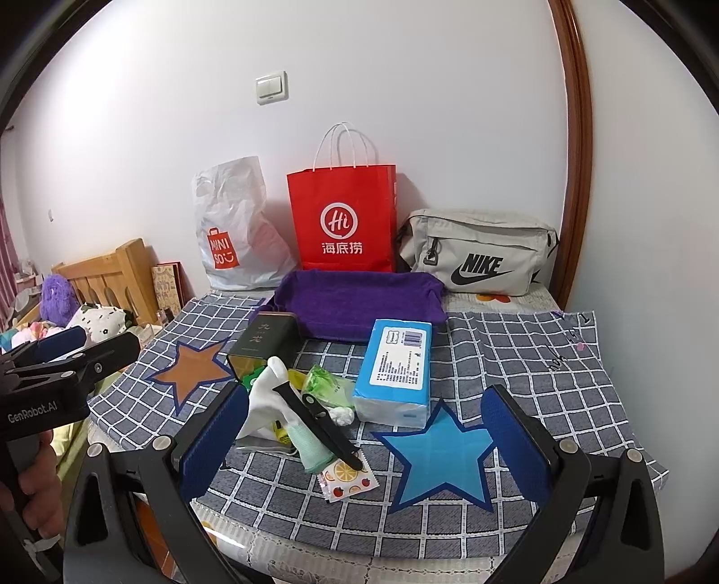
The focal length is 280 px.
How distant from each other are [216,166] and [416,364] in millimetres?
549

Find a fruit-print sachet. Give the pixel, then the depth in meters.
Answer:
(346, 481), 0.265 meters

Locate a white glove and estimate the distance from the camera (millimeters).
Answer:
[264,395], 278 millimeters

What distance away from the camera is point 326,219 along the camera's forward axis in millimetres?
597

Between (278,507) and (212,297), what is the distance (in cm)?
55.2

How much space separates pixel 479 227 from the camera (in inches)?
21.83

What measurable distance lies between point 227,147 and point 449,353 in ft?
2.562

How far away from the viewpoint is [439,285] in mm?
562

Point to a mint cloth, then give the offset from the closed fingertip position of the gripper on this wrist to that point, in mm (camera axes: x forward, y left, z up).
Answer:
(310, 444), offset (147, 62, -118)

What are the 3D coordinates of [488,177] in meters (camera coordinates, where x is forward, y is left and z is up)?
(0.595, -0.311, 0.323)

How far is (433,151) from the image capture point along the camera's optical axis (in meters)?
0.587

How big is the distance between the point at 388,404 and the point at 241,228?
477 mm

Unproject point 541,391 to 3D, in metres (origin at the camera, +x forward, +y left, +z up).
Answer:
(0.343, -0.266, -0.128)

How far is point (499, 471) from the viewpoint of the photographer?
0.822ft

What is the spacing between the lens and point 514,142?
532 millimetres

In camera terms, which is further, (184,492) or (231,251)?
(231,251)

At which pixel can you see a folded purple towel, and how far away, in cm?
(359, 305), 57.7 cm

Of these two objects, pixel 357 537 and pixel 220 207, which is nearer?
pixel 357 537

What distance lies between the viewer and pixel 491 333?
18.94 inches

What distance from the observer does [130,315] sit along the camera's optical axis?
0.943 meters

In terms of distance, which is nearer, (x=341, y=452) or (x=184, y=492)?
(x=184, y=492)

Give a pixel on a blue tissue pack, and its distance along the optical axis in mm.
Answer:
(397,363), 351 mm
